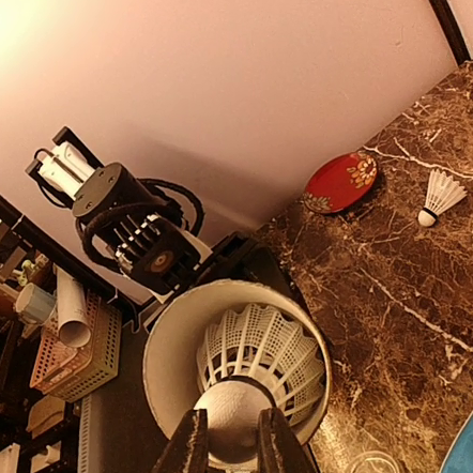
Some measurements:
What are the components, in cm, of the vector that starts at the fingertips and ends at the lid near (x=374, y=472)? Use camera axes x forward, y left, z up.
(23.1, -15.5, -20.5)
